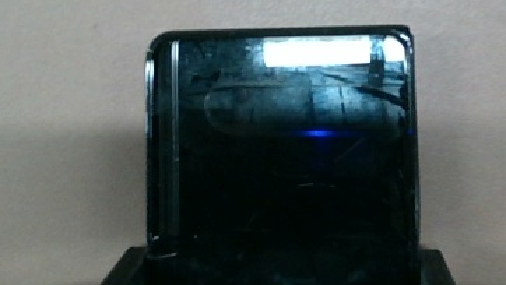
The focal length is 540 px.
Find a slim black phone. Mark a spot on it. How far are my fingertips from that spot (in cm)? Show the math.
Where the fingertips would meet: pixel (283, 269), depth ≈ 16.4 cm
Slim black phone: pixel (283, 169), depth ≈ 13.6 cm
Forward = object depth - fingertip depth = 13.6 - 16.4 = -2.8 cm
Right of the fingertips ≈ 0.2 cm
Down from the fingertips ≈ -3.6 cm
Straight-line distance = sqrt(forward^2 + right^2 + down^2) = sqrt((-2.8)^2 + 0.2^2 + (-3.6)^2) = 4.6 cm
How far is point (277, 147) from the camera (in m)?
0.136
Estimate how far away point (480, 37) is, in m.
0.156
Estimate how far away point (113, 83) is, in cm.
15.2
